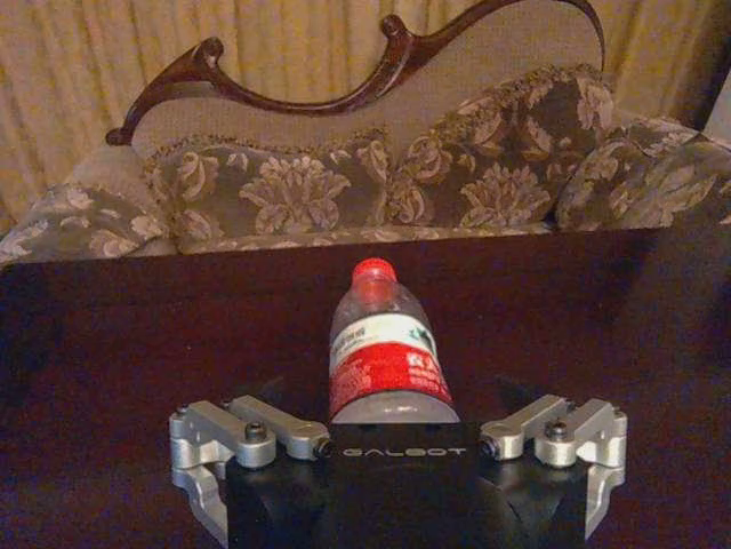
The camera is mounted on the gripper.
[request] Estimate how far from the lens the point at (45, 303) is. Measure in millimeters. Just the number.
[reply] 345
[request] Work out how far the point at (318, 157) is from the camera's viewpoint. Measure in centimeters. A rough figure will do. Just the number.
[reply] 134
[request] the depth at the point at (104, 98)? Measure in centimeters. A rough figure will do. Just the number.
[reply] 180
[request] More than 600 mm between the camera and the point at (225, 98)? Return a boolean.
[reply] True
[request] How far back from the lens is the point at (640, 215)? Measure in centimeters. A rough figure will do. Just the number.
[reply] 114
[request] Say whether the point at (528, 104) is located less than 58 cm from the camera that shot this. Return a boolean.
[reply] False
